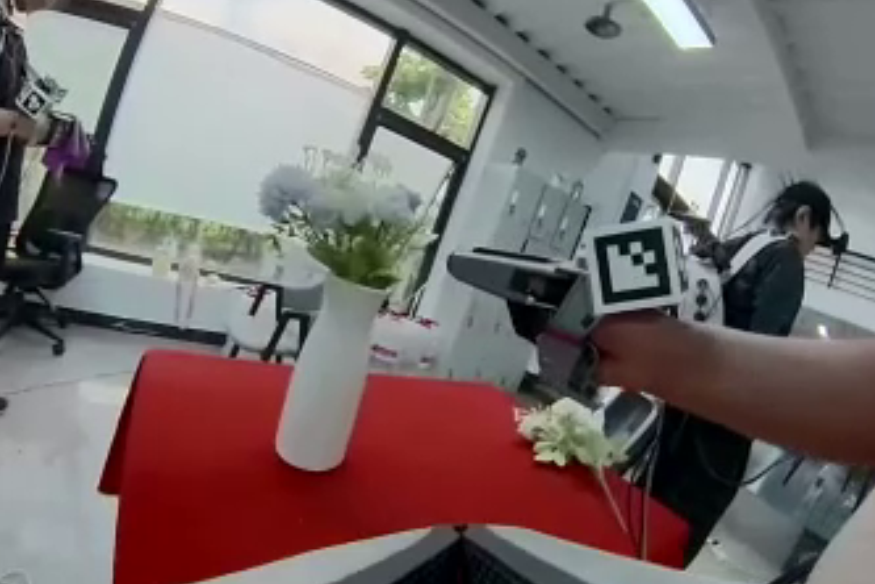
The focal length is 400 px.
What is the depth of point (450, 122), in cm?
320.8
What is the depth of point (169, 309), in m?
2.24
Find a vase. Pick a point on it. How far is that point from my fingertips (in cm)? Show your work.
Where the fingertips would meet: at (491, 516), depth ≈ 11.0 cm
Vase: at (324, 398), depth ≈ 43.9 cm
Ahead = object depth − fingertip depth = 43.9 − 11.0 = 32.9 cm
Right of the fingertips ≈ -16.9 cm
Down from the fingertips ≈ 2.1 cm
Straight-line distance = √(ahead² + right² + down²) = √(32.9² + (-16.9)² + 2.1²) = 37.0 cm
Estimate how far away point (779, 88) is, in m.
1.95
